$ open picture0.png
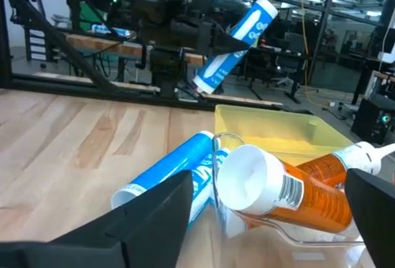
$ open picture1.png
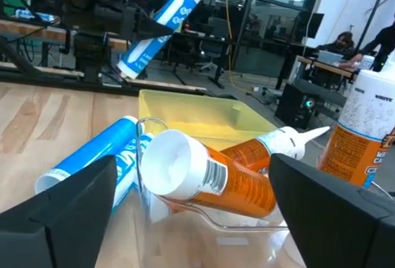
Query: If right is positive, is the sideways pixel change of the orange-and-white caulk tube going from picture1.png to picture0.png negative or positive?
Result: positive
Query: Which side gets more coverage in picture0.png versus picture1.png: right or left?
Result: left
